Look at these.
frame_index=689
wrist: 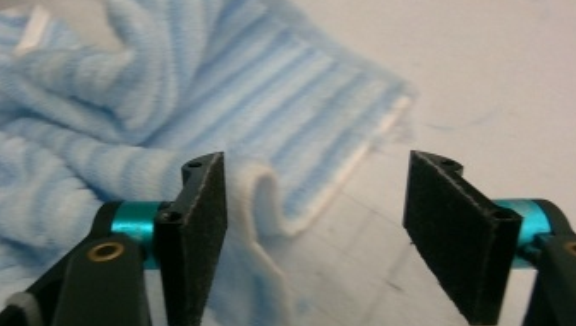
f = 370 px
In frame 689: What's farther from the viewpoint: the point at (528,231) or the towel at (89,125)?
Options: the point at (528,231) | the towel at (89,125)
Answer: the towel at (89,125)
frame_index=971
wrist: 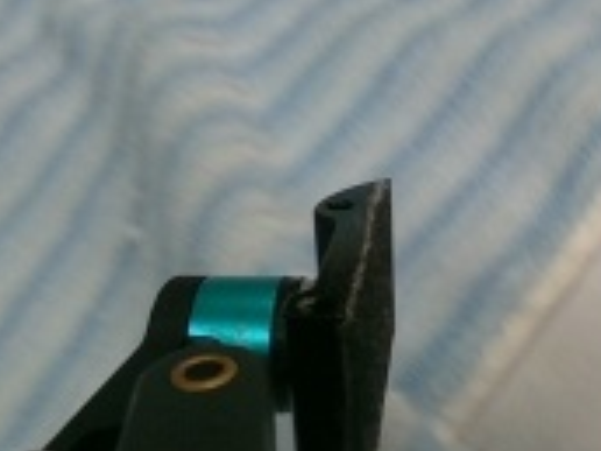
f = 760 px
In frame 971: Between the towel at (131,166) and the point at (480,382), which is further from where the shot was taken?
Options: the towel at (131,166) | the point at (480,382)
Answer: the towel at (131,166)
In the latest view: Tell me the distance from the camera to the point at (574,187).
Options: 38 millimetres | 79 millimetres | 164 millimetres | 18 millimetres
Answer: 164 millimetres
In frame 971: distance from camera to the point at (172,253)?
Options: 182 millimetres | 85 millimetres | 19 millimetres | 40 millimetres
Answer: 182 millimetres
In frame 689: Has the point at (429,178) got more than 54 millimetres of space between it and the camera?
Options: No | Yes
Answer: Yes
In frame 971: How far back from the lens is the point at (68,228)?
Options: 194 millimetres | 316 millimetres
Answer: 194 millimetres
